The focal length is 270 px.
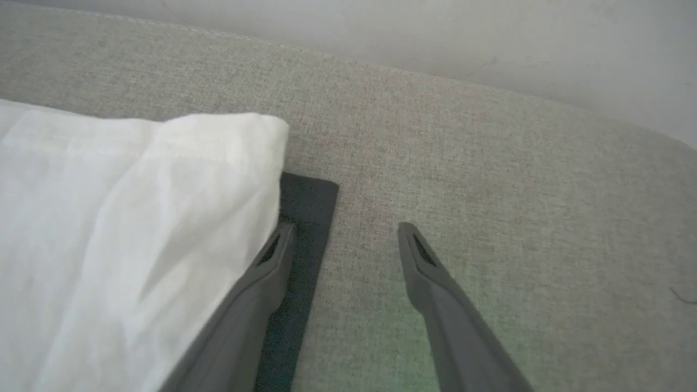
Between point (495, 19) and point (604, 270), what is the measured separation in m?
0.166

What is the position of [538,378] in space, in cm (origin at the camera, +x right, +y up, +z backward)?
(7.5, -7.1, -10.1)

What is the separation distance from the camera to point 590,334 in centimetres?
10.8

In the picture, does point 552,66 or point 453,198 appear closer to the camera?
point 453,198

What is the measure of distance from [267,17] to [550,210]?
0.237 metres

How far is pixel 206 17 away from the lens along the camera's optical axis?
0.221 meters

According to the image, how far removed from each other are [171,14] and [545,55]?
305 mm

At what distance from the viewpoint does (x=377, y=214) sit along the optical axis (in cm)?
11.9

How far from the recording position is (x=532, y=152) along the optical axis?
0.470ft

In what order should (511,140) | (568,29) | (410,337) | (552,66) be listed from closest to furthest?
(410,337), (511,140), (568,29), (552,66)

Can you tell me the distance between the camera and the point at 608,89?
0.211 meters

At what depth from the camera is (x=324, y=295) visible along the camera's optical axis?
0.106 meters

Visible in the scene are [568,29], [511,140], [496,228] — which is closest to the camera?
[496,228]

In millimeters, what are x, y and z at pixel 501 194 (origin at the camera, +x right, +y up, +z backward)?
(77, 1, -131)

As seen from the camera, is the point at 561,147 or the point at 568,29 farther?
the point at 568,29

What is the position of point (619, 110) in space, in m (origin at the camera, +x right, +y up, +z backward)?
(0.246, 0.078, -0.230)

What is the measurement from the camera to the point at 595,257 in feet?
0.396

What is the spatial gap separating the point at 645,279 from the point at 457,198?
0.098m

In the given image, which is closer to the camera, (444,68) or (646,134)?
(646,134)

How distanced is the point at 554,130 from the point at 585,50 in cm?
9.0

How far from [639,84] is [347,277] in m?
0.278

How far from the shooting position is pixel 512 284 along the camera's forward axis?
0.368ft

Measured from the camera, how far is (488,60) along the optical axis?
0.210m
